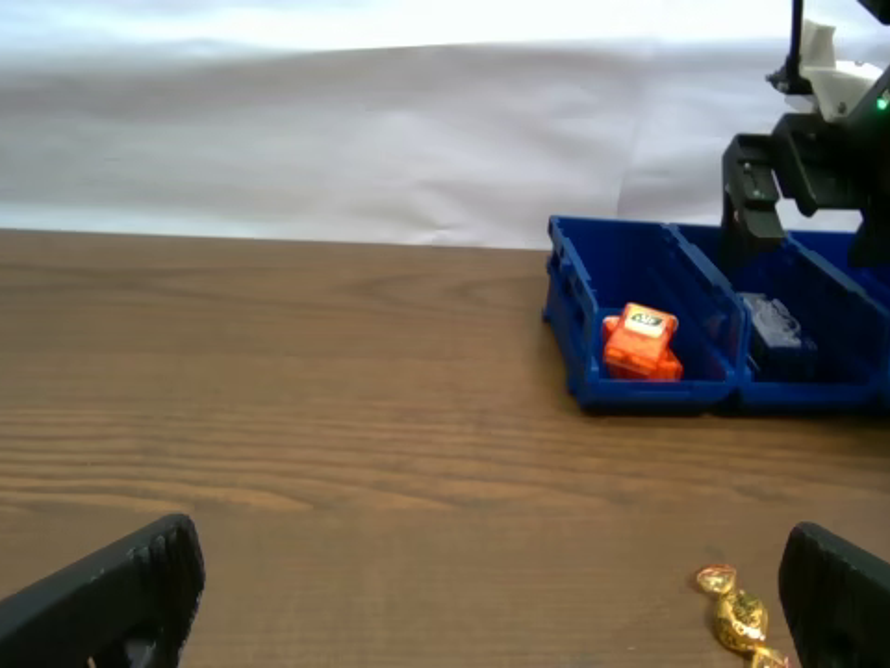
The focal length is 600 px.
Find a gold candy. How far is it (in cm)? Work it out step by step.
Pixel: (740, 611)
Opposite edges: (713, 631), (766, 608)
Size in pixels = sqrt((766 - 713)^2 + (631 - 608)^2) = 58 px
Real size ≈ 2.7 cm
Distance from the camera = focal length * real size / size in pixels = 600 * 2.7 / 58 = 27.9 cm
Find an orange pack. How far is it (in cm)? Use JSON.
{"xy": [636, 333], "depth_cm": 40.7}
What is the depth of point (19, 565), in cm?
27.4
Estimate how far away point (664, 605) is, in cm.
28.2
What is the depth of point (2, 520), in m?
0.294
